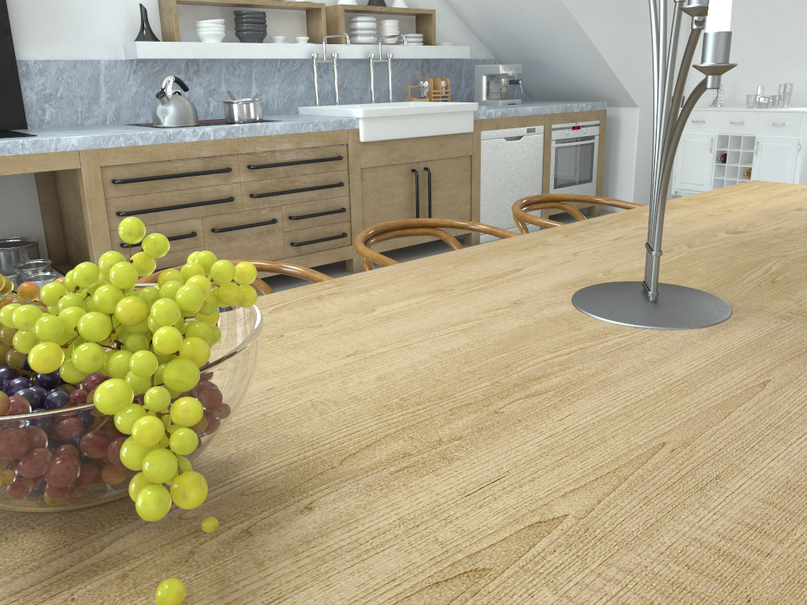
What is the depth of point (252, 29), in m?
4.520
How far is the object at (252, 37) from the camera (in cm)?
457.0
